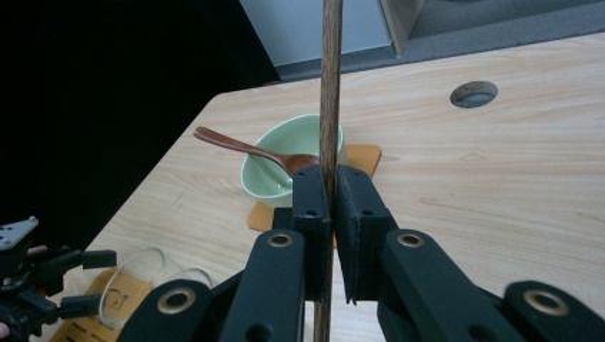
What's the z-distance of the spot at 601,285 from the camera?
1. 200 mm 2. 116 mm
1
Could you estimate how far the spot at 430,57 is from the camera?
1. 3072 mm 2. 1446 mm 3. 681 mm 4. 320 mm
2
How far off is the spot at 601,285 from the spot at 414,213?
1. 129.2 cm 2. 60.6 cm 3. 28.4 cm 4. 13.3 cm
4
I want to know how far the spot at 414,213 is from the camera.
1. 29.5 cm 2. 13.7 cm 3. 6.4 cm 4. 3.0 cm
1
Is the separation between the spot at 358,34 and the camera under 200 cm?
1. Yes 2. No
1
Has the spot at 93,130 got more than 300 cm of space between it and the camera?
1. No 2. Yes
1
